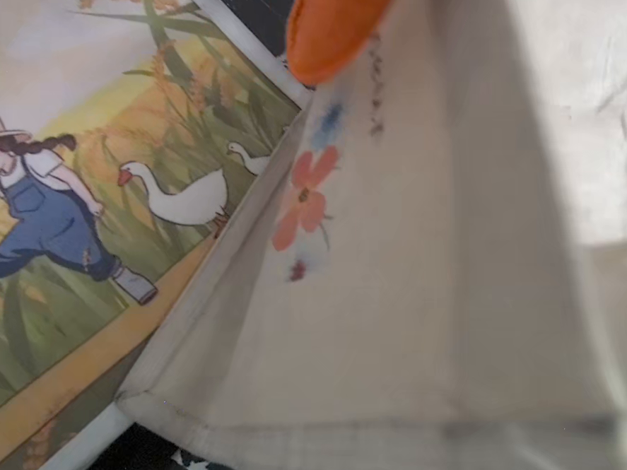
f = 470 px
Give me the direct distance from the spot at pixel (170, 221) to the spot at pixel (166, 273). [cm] 2.8 cm
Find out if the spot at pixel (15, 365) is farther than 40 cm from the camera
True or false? false
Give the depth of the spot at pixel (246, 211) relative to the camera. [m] 0.271 m
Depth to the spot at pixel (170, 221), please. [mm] 278 mm
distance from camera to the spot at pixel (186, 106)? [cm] 30.8 cm
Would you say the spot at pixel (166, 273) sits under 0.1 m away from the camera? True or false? false
